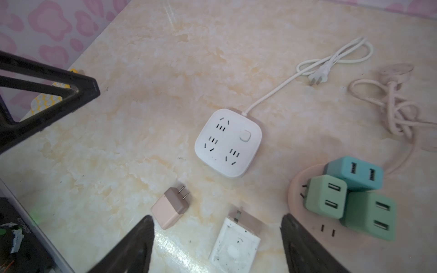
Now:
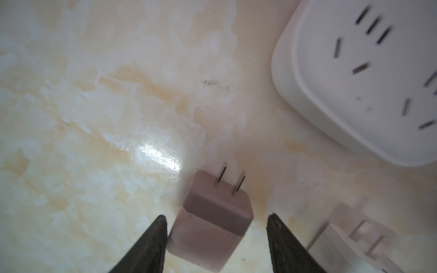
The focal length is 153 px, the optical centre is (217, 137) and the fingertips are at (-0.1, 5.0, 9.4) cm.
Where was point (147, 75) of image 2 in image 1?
[160, 157]
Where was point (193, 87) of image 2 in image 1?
[174, 159]
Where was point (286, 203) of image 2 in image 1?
[208, 206]
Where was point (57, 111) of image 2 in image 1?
[128, 170]
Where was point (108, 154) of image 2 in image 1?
[140, 186]
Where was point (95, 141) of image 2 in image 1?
[137, 180]
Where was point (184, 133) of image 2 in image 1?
[169, 176]
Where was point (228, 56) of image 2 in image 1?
[186, 149]
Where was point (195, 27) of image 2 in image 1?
[176, 142]
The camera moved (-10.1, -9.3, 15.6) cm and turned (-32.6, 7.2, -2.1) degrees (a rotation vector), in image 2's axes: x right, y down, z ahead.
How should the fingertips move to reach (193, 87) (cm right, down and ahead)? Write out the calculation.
Same point in image 1: (174, 159)
Lens distortion: small
Corrected for the turn = (174, 159) rotated by (32.6, -7.2, 2.1) degrees = (148, 64)
Shift in x = 148 - 193 = -45 px
Pixels from centre = 148 - 217 = -69 px
Depth = (focal length * move right - pixels from centre * move ahead) / shift = (153 * (-10.1) - (-69) * 15.6) / (-45) = (-1545.3 - (-1076.4)) / (-45) = -468.9 / (-45) = 10.4 cm
Right of the camera ≈ -1.6 cm
Down from the camera ≈ -3.2 cm
From the fingertips = (right, down, depth) - fingertips = (-1.6, -3.2, 10.4) - (-0.1, 5.0, 9.4) = (-1.5, -8.2, 1.0) cm
Between the fingers? no
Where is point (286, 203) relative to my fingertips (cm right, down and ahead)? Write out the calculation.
Same point in image 1: (208, 206)
Lens distortion: small
Corrected for the turn = (208, 206) rotated by (32.6, -7.2, 2.1) degrees = (189, 114)
Shift in x = 189 - 286 = -97 px
Pixels from centre = 189 - 217 = -28 px
Depth = (focal length * move right - pixels from centre * move ahead) / shift = (153 * (-10.1) - (-28) * 15.6) / (-97) = (-1545.3 - (-436.8)) / (-97) = -1108.5 / (-97) = 11.4 cm
Right of the camera ≈ 5.2 cm
Down from the camera ≈ 4.6 cm
From the fingertips = (right, down, depth) - fingertips = (5.2, 4.6, 11.4) - (-0.1, 5.0, 9.4) = (5.3, -0.4, 2.0) cm
Between the fingers? no
